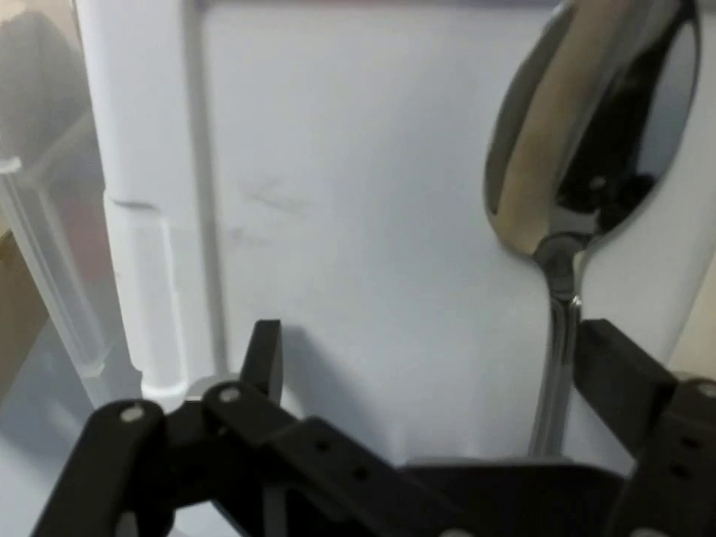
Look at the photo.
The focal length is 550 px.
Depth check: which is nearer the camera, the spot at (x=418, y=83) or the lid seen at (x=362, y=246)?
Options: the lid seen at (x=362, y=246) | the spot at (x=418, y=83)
the spot at (x=418, y=83)
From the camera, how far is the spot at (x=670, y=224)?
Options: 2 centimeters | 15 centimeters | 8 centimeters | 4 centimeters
15 centimeters
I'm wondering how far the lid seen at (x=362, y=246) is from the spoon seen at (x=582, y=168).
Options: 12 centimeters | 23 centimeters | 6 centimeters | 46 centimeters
6 centimeters
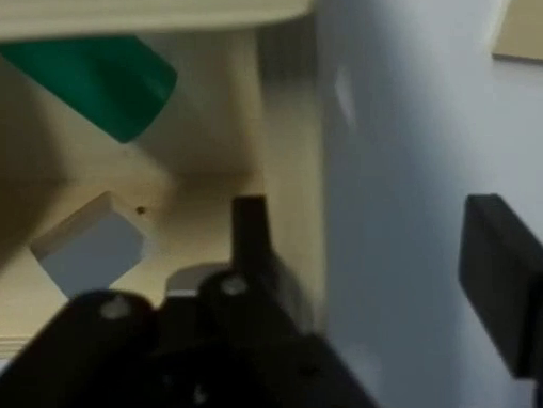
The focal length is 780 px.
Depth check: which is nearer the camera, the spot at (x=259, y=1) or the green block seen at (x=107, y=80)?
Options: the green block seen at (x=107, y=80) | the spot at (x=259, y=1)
the spot at (x=259, y=1)
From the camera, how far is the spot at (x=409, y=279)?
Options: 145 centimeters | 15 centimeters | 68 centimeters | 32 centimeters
32 centimeters
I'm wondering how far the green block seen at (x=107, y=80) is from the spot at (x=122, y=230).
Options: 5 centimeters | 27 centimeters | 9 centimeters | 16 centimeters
5 centimeters
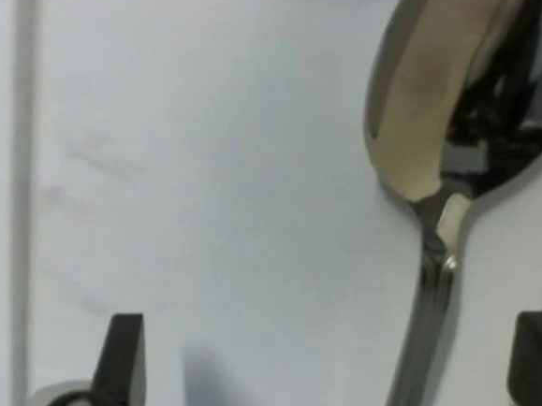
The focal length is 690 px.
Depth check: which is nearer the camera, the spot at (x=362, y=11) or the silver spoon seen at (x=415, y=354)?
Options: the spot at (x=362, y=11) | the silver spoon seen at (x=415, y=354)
the spot at (x=362, y=11)
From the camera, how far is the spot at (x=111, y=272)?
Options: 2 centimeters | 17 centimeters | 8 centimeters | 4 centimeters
17 centimeters
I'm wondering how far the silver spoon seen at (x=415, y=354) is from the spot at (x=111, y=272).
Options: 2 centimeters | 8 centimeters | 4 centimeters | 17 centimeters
8 centimeters
